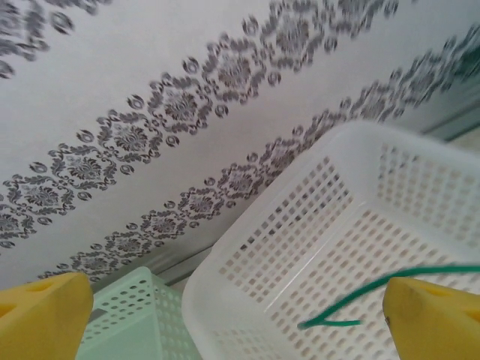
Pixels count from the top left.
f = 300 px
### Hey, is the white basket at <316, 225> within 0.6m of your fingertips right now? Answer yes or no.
yes

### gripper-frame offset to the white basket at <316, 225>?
0.089m to the right, 0.118m down and 0.210m forward

